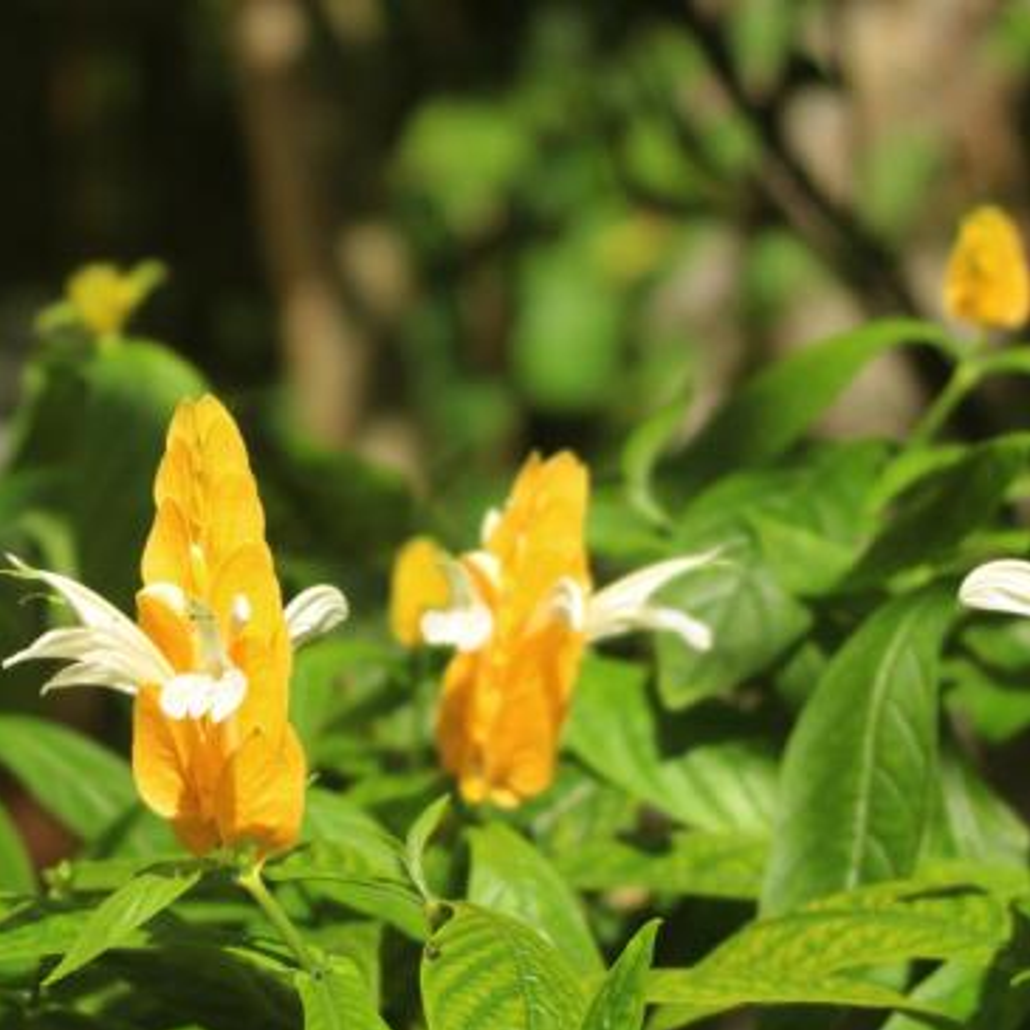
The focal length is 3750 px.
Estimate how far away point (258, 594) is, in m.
0.797
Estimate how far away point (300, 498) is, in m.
1.170
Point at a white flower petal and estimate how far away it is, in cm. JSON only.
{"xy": [1020, 591], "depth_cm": 81.5}
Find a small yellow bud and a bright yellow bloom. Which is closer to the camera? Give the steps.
Small yellow bud: at (989, 272), depth ≈ 101.7 cm
Bright yellow bloom: at (204, 647), depth ≈ 79.4 cm
Comparison: 79.4 < 101.7
Closer: bright yellow bloom
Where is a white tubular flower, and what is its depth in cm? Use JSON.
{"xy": [91, 641], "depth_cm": 79.4}
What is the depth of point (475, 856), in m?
0.896
